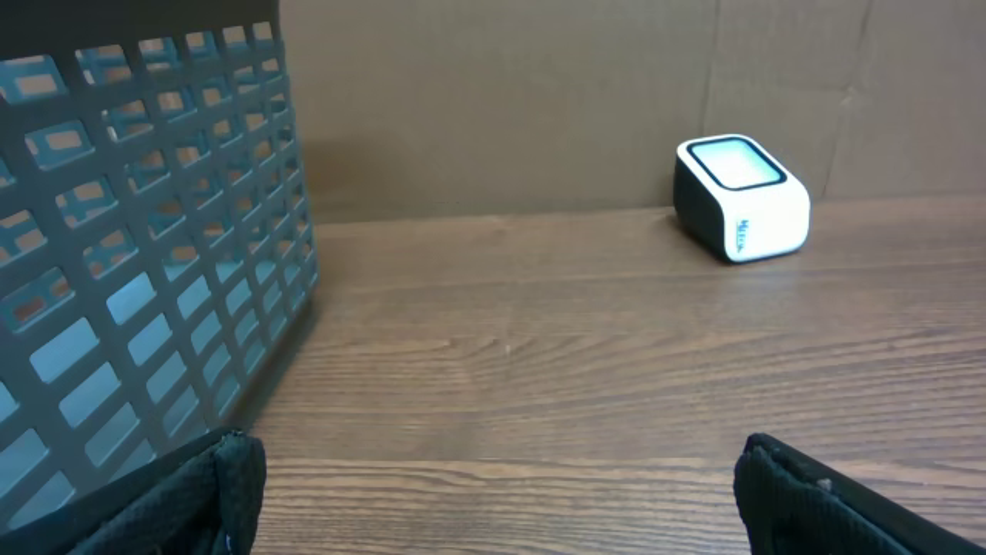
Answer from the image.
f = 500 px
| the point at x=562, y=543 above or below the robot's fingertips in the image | below |
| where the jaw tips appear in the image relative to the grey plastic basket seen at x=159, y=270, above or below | below |
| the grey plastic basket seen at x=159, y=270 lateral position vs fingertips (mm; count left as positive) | 157 |
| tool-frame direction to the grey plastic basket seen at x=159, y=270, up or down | down |
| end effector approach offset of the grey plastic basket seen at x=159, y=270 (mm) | 140 |
